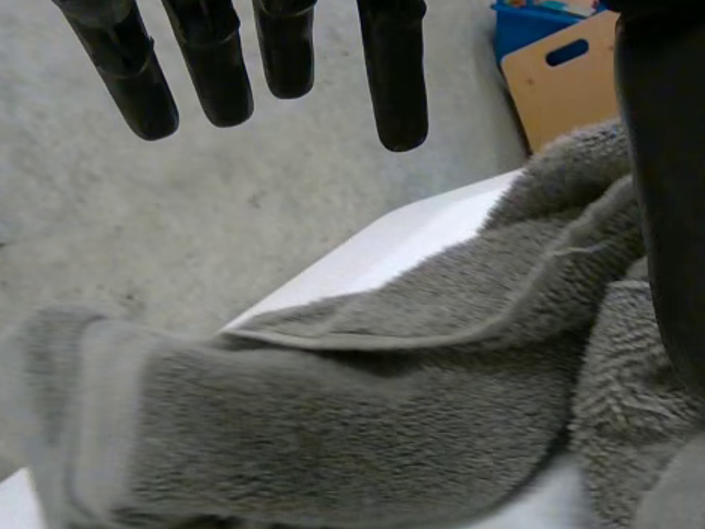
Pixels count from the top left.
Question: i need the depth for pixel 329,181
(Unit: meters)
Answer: 0.830

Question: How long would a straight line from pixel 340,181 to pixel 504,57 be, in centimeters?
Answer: 61.0

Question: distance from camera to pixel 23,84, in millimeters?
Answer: 557

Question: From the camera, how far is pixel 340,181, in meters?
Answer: 0.846

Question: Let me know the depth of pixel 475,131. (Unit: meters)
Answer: 1.170

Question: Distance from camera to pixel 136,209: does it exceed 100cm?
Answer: No.

